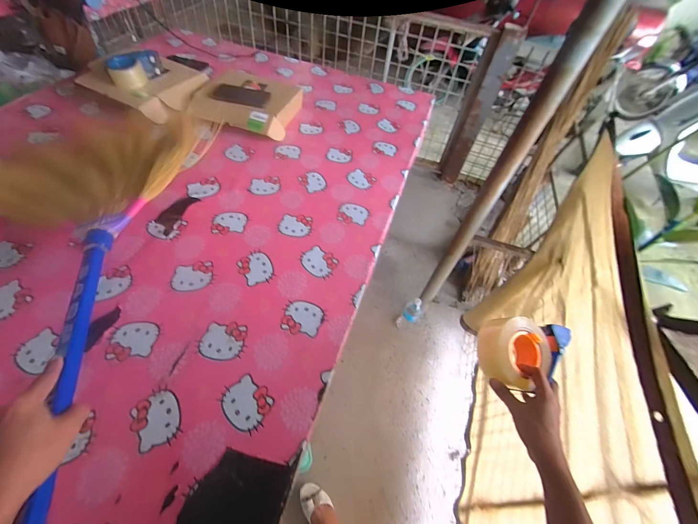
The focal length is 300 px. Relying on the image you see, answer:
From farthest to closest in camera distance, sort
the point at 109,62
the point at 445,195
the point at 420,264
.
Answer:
the point at 420,264 → the point at 445,195 → the point at 109,62

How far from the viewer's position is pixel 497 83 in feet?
3.888

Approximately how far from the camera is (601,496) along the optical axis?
59.6 centimetres

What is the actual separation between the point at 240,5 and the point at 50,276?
1.430m

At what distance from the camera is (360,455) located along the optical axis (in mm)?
1271

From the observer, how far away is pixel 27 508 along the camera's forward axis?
0.289 metres

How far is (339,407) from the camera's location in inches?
52.75

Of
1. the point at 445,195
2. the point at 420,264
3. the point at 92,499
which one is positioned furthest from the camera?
the point at 420,264

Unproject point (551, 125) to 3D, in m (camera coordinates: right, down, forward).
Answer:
(0.802, -0.541, 1.197)

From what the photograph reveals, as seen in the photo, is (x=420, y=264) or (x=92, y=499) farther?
(x=420, y=264)

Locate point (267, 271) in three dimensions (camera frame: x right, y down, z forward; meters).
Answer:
(-0.184, 0.022, 0.682)

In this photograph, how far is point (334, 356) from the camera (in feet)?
1.918

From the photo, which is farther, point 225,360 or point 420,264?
point 420,264

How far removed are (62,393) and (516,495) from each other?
3.467ft

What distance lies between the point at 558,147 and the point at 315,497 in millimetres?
1760

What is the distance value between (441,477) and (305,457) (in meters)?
0.585

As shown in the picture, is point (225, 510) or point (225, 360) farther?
point (225, 360)

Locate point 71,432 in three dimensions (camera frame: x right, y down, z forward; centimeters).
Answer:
(-30.1, 18.6, 32.9)

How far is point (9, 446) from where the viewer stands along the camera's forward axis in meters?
0.287

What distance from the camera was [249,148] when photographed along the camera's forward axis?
0.942m

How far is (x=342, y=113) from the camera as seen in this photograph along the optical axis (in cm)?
113.1

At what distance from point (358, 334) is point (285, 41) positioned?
1.429 meters

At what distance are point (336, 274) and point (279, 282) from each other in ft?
0.422
